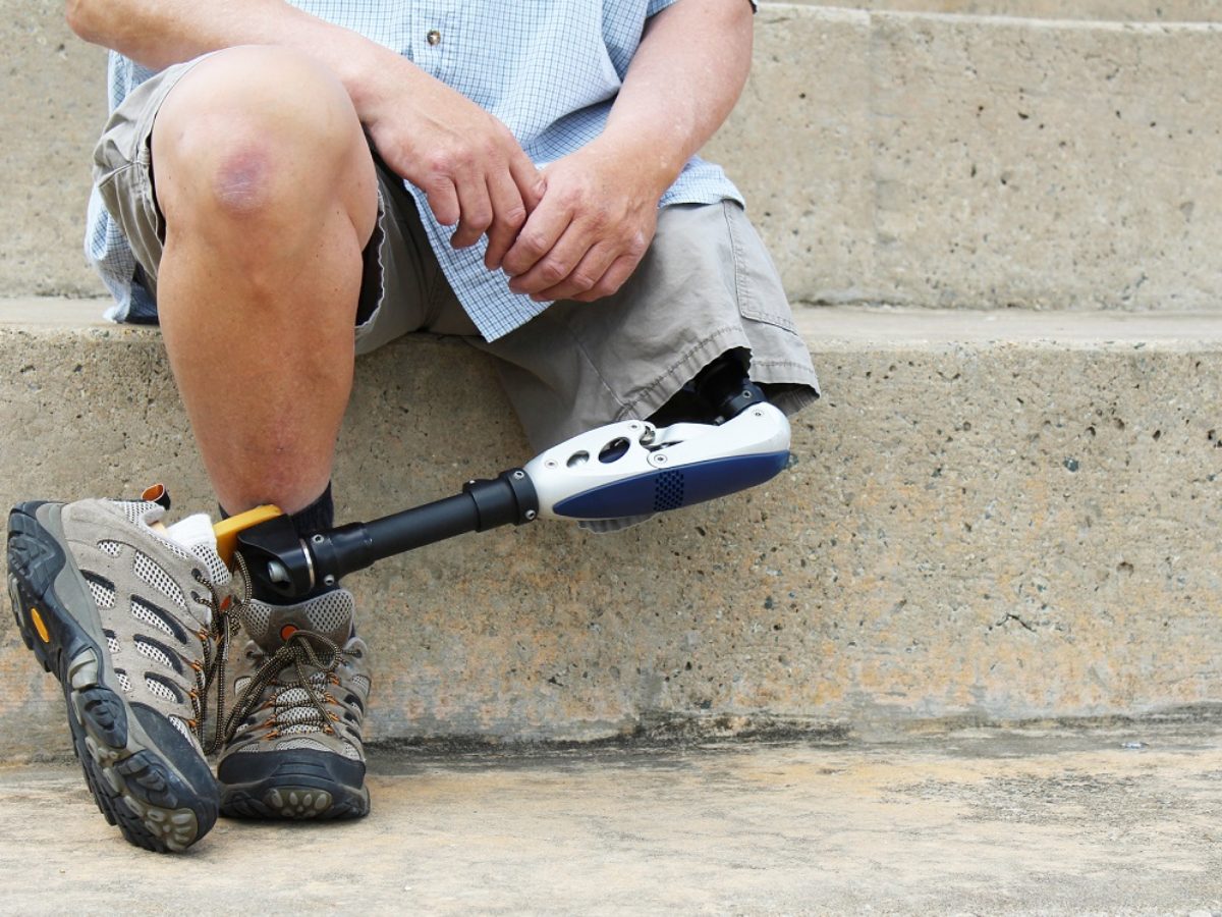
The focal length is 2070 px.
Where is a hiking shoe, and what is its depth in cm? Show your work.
Pixel: (297, 714)
Edges: (287, 817), (310, 599)
Size in pixels = sqrt((310 - 287)^2 + (817 - 599)^2) = 219 px
Real size: about 16.2 cm
Distance from the camera = focal length * real size / size in pixels = 2070 * 16.2 / 219 = 153.1 cm
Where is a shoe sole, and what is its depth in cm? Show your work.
Pixel: (94, 701)
Edges: (8, 515), (175, 850)
Size in pixels = sqrt((175 - 8)^2 + (850 - 515)^2) = 374 px
Real size: about 24.5 cm
Distance from the camera = focal length * real size / size in pixels = 2070 * 24.5 / 374 = 135.6 cm
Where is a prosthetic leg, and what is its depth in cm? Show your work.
Pixel: (544, 487)
Edges: (226, 560), (788, 423)
Size in pixels = sqrt((788 - 226)^2 + (560 - 423)^2) = 578 px
Real size: about 43.6 cm
Distance from the camera = focal length * real size / size in pixels = 2070 * 43.6 / 578 = 156.1 cm
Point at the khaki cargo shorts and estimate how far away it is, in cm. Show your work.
Pixel: (563, 340)
Edges: (99, 189), (813, 369)
Size in pixels = sqrt((813 - 99)^2 + (369 - 189)^2) = 736 px
Real size: about 58.2 cm
Distance from the camera = focal length * real size / size in pixels = 2070 * 58.2 / 736 = 163.7 cm
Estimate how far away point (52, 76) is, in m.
2.139
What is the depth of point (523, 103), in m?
1.664
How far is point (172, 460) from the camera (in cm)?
170.4
